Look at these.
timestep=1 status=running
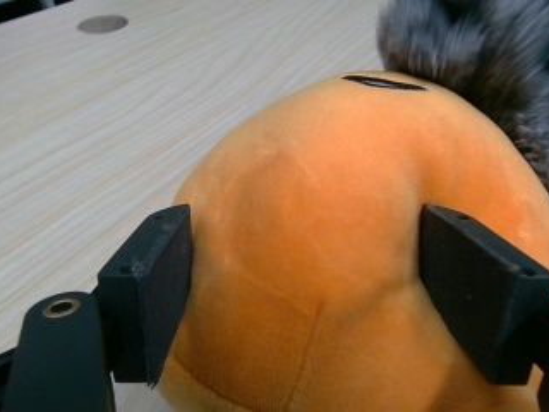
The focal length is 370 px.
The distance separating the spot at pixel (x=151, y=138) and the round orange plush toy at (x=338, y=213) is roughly 194 mm.
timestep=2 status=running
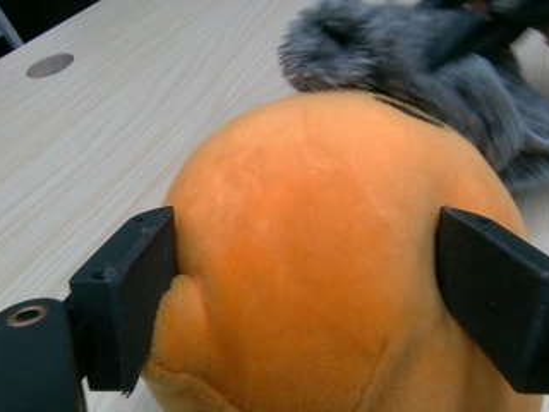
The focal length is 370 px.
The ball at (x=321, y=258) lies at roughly 84 mm from the camera.
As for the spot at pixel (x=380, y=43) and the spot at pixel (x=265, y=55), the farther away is the spot at pixel (x=265, y=55).
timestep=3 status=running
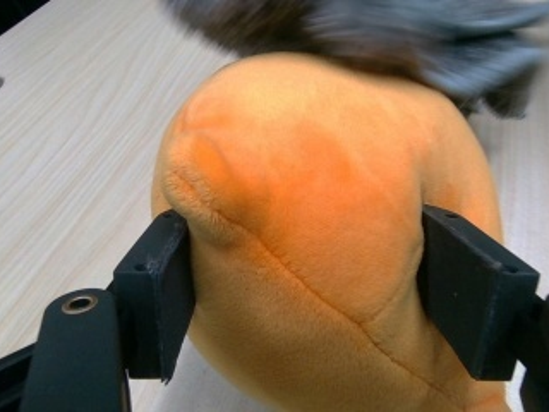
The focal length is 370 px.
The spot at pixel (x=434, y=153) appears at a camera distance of 95 mm.
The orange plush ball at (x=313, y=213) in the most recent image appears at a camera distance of 79 mm.
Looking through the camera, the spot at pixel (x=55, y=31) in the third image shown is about 432 mm away.
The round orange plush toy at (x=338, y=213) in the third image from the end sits 87 mm from the camera.
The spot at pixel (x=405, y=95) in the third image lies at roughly 98 mm from the camera.
